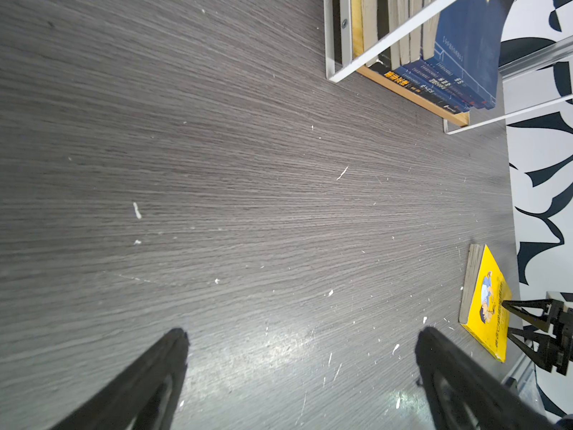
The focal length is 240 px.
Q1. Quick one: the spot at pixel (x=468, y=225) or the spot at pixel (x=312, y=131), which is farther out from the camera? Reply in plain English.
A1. Of the spot at pixel (x=312, y=131) and the spot at pixel (x=468, y=225), the one with the larger depth is the spot at pixel (x=468, y=225).

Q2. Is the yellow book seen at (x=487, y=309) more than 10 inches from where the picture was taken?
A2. yes

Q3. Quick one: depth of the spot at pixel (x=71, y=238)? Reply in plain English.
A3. The range from the camera to the spot at pixel (x=71, y=238) is 5.4 inches.

